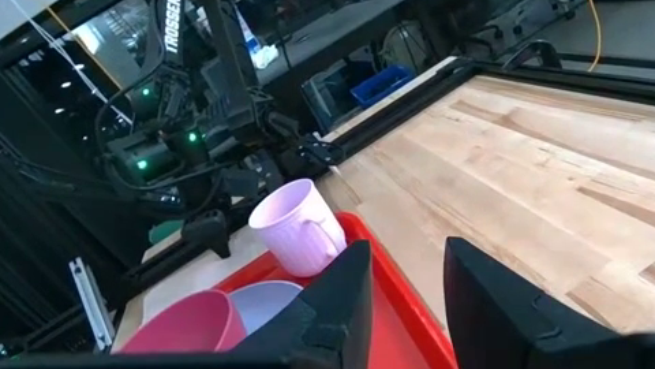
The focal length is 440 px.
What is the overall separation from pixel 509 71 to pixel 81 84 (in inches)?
147.18

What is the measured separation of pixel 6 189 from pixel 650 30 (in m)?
3.258

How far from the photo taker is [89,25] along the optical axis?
3.623 meters

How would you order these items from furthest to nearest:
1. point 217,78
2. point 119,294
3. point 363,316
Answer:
point 119,294 > point 217,78 > point 363,316

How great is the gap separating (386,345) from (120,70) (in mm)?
3956

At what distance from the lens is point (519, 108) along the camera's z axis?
1.973 feet

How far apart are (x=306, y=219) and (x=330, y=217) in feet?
0.127

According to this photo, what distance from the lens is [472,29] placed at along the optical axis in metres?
3.620

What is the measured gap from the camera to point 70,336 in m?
0.789

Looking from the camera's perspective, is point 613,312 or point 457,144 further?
point 457,144

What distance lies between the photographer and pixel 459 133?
0.637m

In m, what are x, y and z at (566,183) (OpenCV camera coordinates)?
(0.238, -0.001, 0.420)

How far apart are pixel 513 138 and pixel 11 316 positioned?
321.5 centimetres

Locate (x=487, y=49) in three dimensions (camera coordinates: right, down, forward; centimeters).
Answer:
(130.9, -109.6, 350.0)

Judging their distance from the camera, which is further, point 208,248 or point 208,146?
point 208,248

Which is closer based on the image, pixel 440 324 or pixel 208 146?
pixel 440 324

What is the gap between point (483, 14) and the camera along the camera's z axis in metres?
3.618

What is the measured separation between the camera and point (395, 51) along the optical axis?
361.3 centimetres

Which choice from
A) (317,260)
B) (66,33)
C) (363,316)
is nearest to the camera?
(363,316)

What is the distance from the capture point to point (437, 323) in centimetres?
36.9

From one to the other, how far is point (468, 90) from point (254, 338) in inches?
29.85

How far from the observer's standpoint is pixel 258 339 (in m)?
0.062

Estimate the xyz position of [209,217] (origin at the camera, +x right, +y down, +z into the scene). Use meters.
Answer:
(-0.160, 0.046, 0.621)
